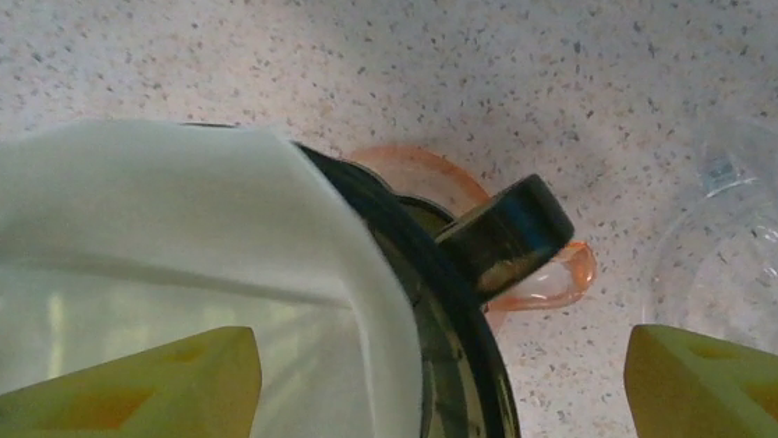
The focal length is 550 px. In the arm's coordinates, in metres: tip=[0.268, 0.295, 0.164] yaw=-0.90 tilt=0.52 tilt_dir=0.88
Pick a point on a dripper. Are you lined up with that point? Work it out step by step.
Dripper: at (453, 363)
Going straight down, the gripper lands at: (441, 353)
Error right in the image ~ 0.003 m
Error up in the image ~ 0.000 m
Image right, in the arm's axes = (cos(yaw), sin(yaw)) = (cos(-0.90), sin(-0.90)) = (0.622, -0.783)
Image up, in the arm's axes = (-sin(yaw), cos(yaw)) = (0.783, 0.622)
Move = error right * image right + error up * image up = 0.003 * (0.622, -0.783) + 0.000 * (0.783, 0.622) = (0.002, -0.002) m
Target = tip + move = (0.268, 0.295) + (0.002, -0.002) = (0.270, 0.293) m
Length of the move = sqrt(0.002**2 + (-0.002)**2) = 0.003 m
Lined up (within 0.02 m)? 0.003 < 0.02, so yes
